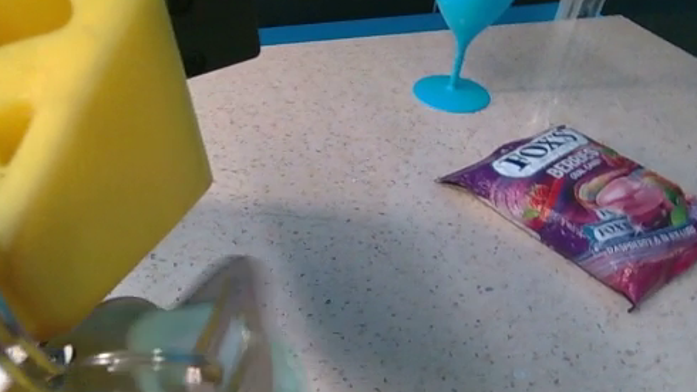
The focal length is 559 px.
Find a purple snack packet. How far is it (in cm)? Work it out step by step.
Location: (597, 207)
Endpoints: (508, 144), (693, 265)
Size in pixels = √((693 − 508)² + (265 − 144)²) = 221 px
Physical size ≈ 15.2 cm
Distance = focal length × physical size ÷ size in pixels = 559 × 15.2 ÷ 221 = 38.4 cm
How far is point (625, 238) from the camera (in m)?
0.355
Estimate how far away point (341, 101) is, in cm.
53.8
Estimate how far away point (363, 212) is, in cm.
41.5
